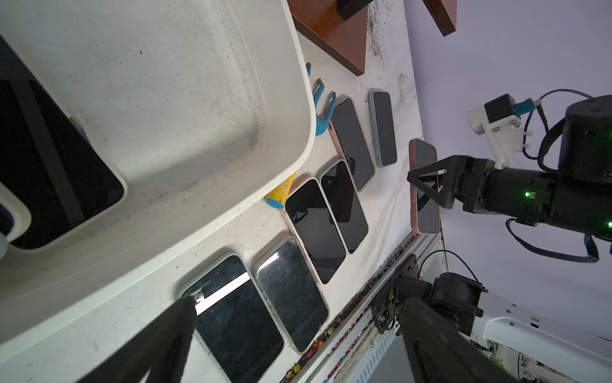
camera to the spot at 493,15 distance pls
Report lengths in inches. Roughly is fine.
19 inches
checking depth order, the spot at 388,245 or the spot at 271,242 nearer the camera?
The spot at 271,242
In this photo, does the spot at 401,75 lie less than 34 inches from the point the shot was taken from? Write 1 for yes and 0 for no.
1
